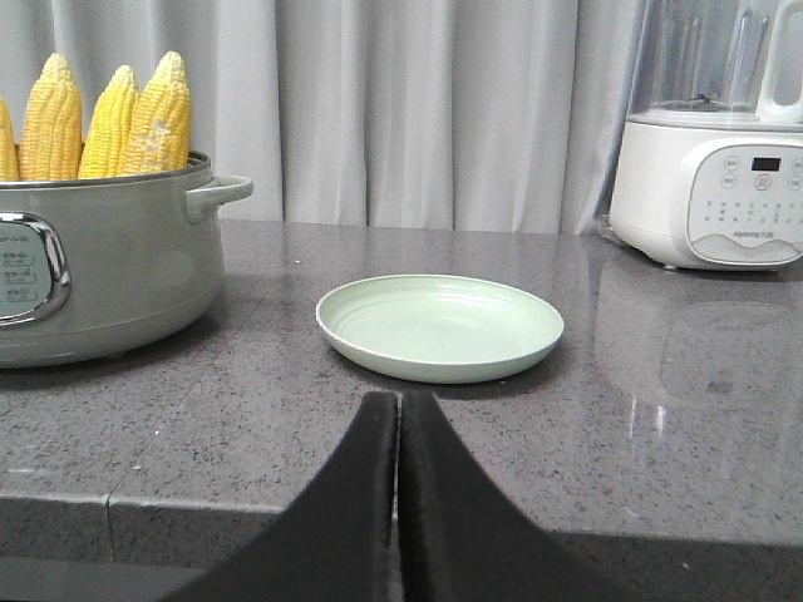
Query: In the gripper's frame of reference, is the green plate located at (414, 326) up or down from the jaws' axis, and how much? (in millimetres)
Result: Down: 148 millimetres.
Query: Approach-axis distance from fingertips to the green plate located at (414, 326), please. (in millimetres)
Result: About 366 millimetres.
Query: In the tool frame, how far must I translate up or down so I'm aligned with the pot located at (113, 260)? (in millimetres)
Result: Down: 63 millimetres.
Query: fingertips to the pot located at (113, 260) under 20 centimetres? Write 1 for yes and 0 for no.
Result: 0
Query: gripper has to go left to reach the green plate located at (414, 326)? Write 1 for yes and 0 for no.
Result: 0
